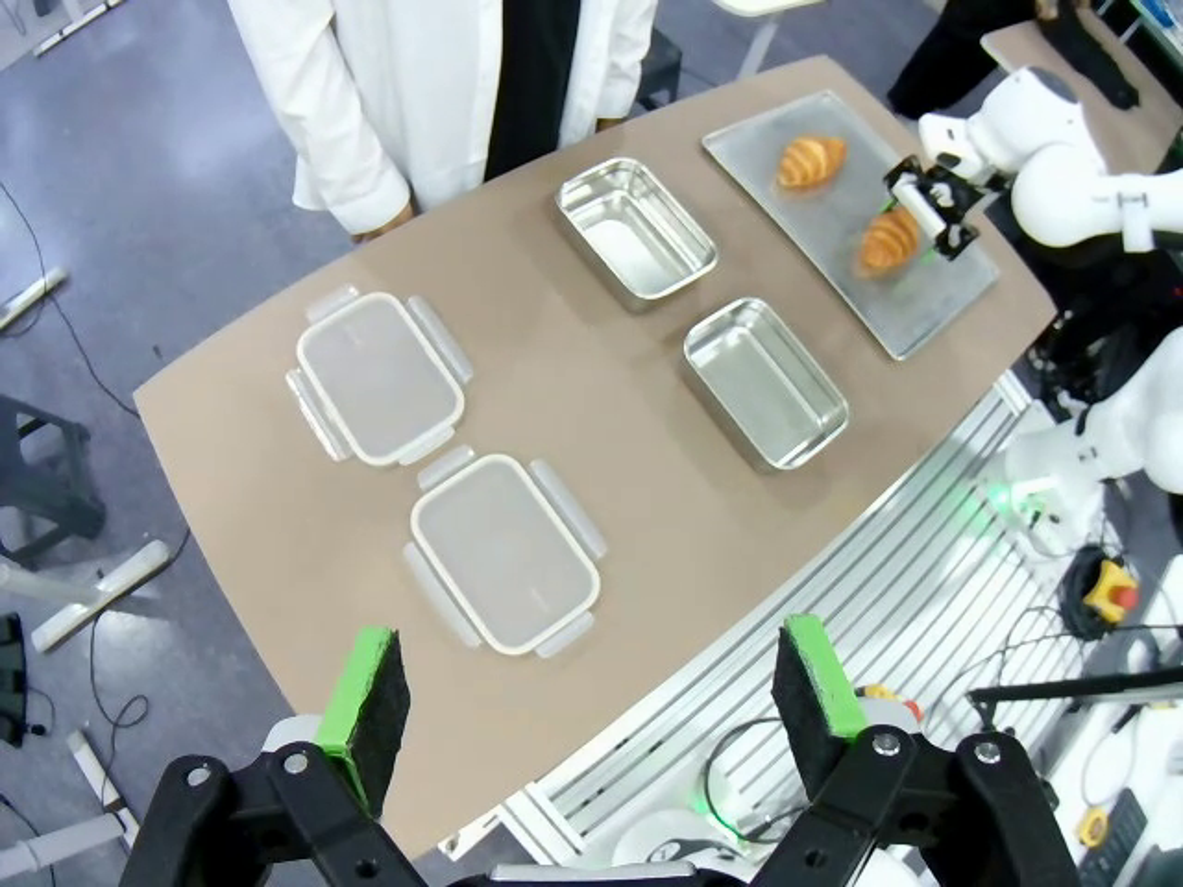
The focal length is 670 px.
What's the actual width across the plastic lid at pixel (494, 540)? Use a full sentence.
The width of the plastic lid at pixel (494, 540) is 5.2 in.
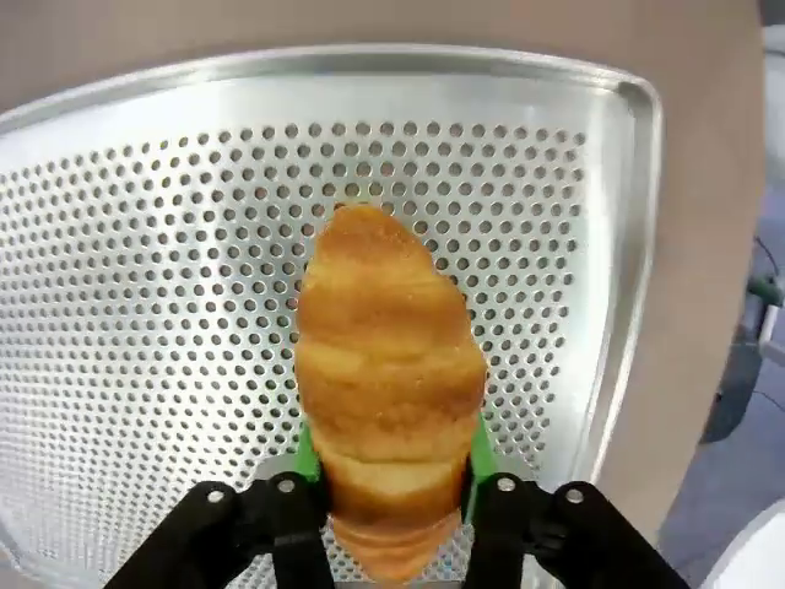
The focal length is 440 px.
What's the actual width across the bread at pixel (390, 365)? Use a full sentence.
The width of the bread at pixel (390, 365) is 1.9 in.
